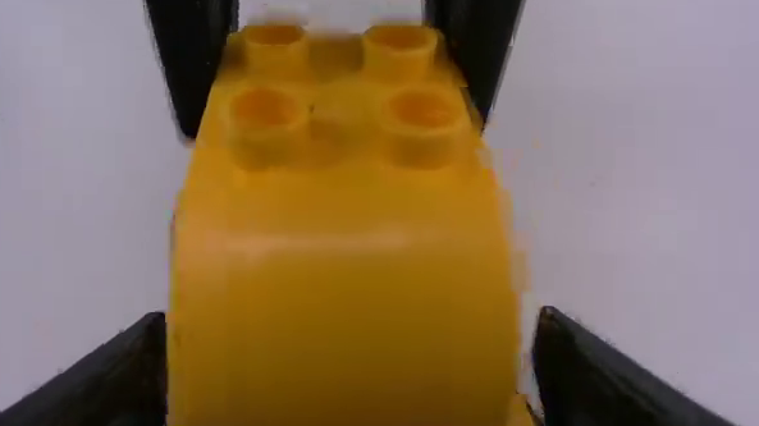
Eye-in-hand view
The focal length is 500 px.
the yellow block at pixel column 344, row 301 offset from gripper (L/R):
1 millimetre left.
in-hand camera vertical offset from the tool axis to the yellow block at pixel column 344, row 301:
39 millimetres up.
